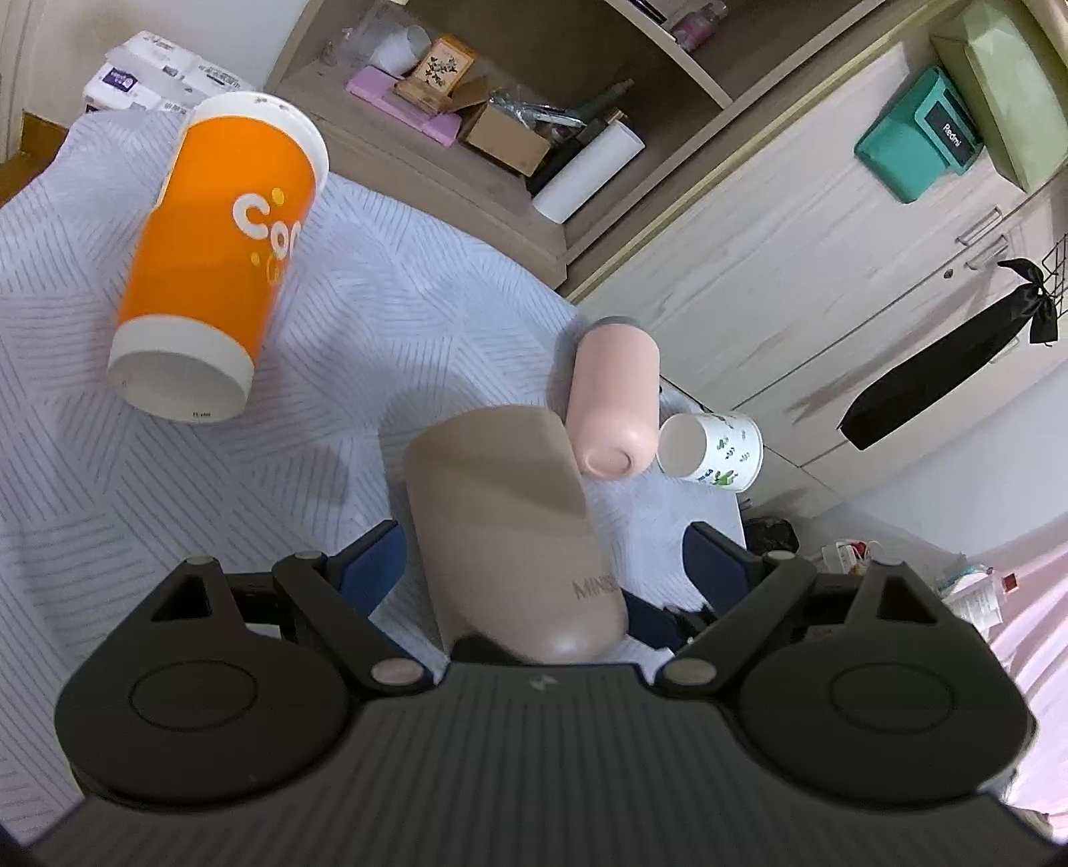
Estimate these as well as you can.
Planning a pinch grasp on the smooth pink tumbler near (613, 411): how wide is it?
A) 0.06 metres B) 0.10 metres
A
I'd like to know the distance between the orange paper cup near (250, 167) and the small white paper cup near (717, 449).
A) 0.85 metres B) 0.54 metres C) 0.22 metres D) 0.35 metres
D
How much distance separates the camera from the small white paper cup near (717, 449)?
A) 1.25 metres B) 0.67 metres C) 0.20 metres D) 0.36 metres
D
